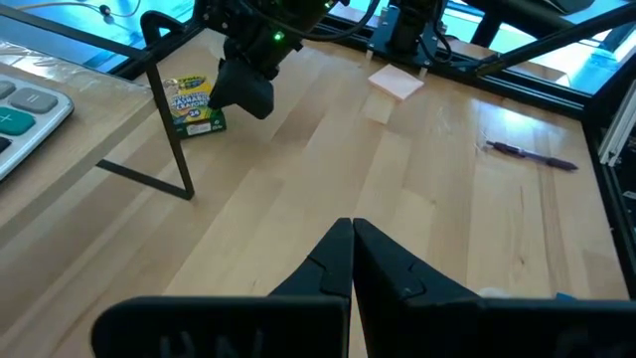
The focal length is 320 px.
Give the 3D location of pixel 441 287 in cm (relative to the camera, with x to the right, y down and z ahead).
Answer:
(2.4, 2.1, 6.3)

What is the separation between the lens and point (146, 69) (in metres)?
0.237

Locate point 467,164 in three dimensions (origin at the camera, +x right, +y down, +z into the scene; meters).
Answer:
(0.215, -0.026, 0.470)

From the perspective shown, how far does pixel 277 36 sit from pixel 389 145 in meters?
0.219

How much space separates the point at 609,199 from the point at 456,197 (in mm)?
240

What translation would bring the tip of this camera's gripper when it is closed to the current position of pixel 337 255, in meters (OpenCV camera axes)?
(-0.006, -0.001, -0.032)

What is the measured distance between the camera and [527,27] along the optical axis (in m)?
0.766

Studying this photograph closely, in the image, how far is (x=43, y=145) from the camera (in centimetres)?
20.7

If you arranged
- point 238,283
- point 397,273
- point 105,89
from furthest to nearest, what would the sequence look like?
point 238,283 > point 105,89 > point 397,273

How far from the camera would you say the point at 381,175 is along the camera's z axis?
1.421 feet

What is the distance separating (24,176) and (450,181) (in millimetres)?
437

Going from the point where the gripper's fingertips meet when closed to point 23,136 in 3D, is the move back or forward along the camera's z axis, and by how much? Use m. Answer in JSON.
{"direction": "forward", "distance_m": 0.087}

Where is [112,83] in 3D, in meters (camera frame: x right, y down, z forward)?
(-0.165, -0.078, 0.252)

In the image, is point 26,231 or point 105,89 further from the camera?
point 26,231

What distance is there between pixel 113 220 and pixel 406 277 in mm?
364

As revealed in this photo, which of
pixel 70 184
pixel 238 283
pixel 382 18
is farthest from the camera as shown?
pixel 382 18

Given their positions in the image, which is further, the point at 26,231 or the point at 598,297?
the point at 598,297

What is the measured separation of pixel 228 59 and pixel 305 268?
0.348 m

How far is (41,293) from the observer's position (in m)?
0.287

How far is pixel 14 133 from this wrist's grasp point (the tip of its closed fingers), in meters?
0.220

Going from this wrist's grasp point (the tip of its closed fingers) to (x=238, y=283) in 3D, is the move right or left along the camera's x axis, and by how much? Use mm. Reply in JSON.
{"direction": "left", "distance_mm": 91}

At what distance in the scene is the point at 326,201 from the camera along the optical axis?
1.294ft

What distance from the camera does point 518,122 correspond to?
55.5cm

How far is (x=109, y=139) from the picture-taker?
0.224m

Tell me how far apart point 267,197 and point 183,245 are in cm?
10.6

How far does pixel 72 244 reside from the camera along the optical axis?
318 millimetres

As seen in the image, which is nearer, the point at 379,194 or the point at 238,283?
the point at 238,283
